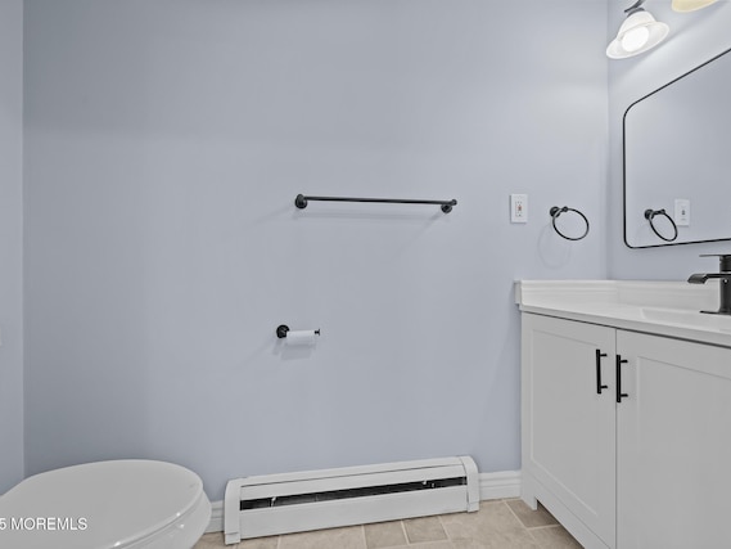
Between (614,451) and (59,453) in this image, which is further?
(59,453)

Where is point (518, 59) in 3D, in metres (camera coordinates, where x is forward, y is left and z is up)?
(1.64, -0.64, 0.90)

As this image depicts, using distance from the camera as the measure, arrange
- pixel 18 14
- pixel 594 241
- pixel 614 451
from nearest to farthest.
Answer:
pixel 614 451, pixel 18 14, pixel 594 241

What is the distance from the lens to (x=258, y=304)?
1.47 metres

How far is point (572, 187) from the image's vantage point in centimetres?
169

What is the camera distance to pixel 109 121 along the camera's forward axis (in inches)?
54.5

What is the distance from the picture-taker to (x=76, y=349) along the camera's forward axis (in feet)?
4.51

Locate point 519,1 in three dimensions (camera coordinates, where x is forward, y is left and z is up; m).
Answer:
(1.63, -0.65, 1.14)

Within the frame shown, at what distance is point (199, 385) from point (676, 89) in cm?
205

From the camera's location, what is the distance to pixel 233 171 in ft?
4.75

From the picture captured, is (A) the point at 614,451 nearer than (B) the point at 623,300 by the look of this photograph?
Yes

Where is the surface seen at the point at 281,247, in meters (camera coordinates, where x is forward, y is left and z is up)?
(1.48, 0.31, 0.10)

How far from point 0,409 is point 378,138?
5.23ft

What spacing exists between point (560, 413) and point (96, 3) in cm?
215

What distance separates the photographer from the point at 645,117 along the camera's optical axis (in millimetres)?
1530

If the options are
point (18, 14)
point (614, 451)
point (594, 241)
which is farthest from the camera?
point (594, 241)

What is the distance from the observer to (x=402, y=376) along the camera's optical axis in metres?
1.56

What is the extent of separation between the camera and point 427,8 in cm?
157

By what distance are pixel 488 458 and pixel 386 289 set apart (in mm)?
824

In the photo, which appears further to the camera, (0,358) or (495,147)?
(495,147)

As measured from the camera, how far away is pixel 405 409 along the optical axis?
1563 millimetres

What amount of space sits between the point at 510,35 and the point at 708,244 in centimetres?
110

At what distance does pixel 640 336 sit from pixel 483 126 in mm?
1007
